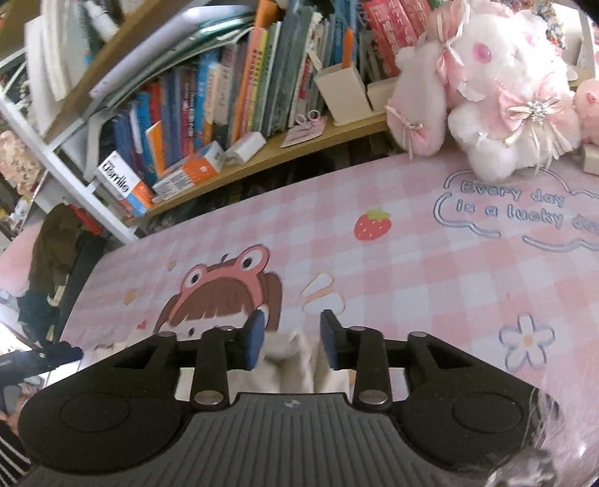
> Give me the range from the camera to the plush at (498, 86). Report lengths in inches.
6.2 in
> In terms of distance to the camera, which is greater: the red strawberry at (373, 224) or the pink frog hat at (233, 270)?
the pink frog hat
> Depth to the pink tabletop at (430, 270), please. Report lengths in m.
0.204 m
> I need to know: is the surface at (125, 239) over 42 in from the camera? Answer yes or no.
no
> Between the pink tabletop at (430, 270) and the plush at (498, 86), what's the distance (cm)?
17.6 cm
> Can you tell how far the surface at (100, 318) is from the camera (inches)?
17.7 in
